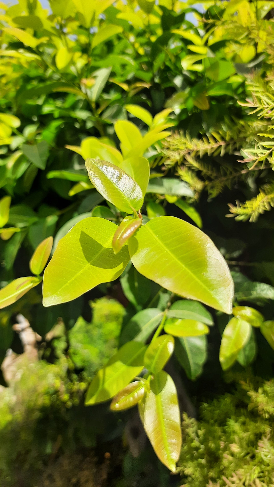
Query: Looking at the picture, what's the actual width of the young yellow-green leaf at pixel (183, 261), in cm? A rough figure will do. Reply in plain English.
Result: To grasp the young yellow-green leaf at pixel (183, 261), the gripper must open about 4 centimeters.
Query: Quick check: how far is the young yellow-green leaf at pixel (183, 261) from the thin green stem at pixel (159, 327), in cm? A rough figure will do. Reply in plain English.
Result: Between the young yellow-green leaf at pixel (183, 261) and the thin green stem at pixel (159, 327), the distance is 12 centimeters.
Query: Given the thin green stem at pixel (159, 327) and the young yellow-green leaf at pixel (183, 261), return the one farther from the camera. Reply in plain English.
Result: Comparing how far the thin green stem at pixel (159, 327) and the young yellow-green leaf at pixel (183, 261) are from the camera, the farther is the thin green stem.
